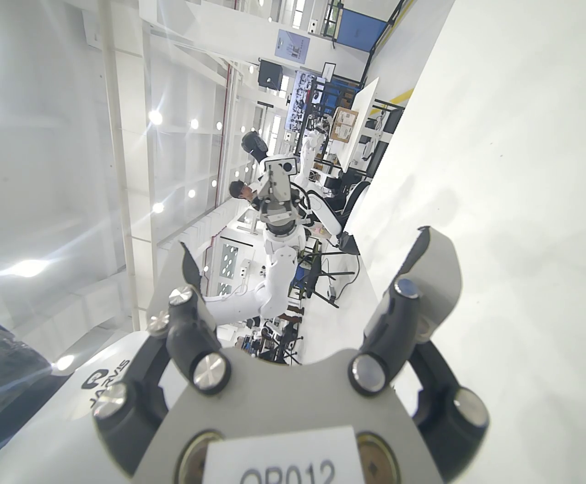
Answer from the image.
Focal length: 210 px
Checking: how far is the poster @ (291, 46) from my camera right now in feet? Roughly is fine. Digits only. 13
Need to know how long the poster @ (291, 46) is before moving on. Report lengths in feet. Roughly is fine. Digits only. 2
